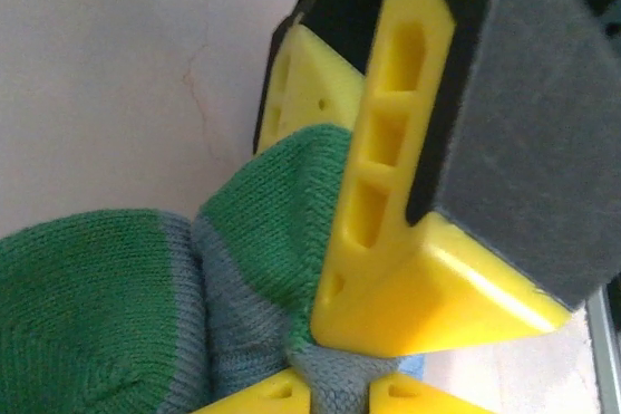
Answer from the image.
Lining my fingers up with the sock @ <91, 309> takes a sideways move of 5 cm left.
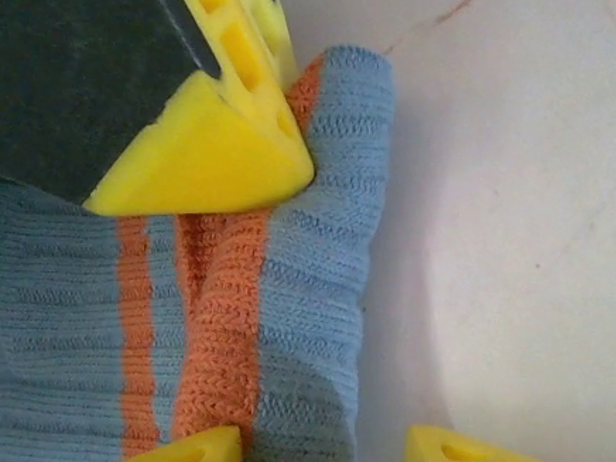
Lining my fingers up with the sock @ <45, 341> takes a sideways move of 7 cm left.
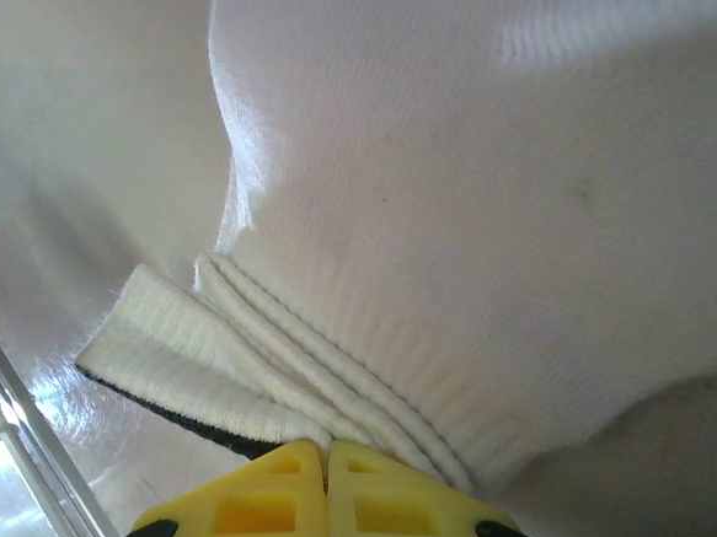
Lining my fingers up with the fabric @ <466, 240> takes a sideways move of 2 cm right.
